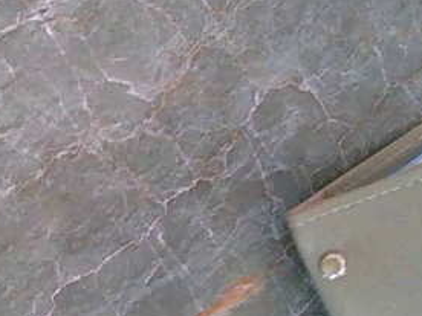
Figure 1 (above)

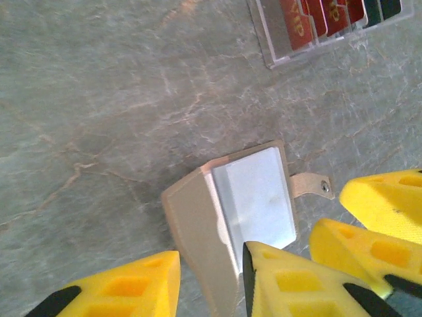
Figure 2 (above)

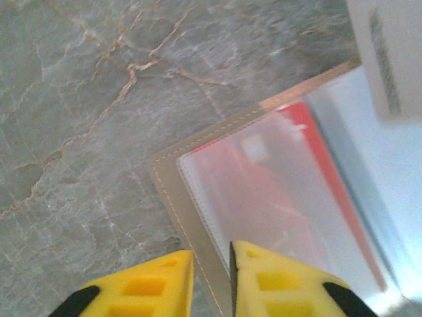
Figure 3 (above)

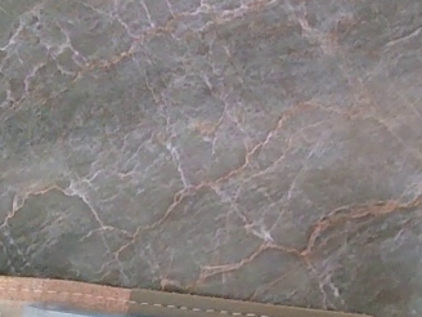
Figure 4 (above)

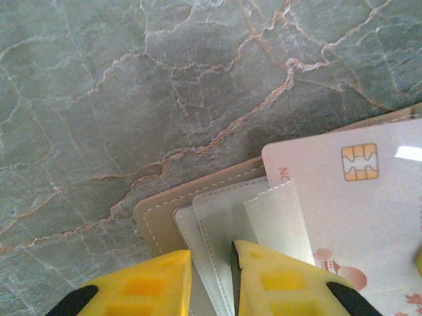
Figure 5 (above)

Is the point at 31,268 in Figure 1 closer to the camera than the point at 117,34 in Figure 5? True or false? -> false
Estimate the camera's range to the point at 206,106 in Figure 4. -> roughly 12.2 centimetres
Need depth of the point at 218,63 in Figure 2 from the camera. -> roughly 22.0 centimetres
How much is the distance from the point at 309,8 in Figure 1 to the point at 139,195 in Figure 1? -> roughly 6.8 centimetres
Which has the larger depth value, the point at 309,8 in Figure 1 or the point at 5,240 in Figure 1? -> the point at 309,8 in Figure 1
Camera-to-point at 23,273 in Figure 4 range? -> roughly 12.9 centimetres
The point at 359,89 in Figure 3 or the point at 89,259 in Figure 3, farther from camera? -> the point at 89,259 in Figure 3
